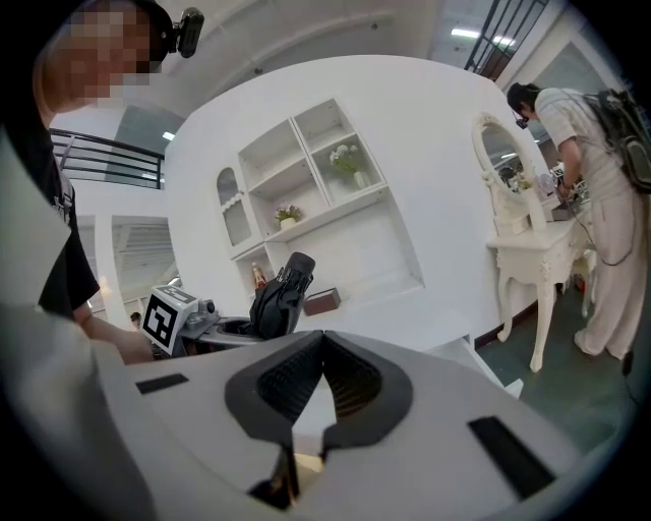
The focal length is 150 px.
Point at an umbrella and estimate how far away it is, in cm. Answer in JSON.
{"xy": [280, 295], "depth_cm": 18.8}
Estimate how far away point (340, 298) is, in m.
0.97
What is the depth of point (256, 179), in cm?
94.1
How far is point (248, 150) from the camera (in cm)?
83.7
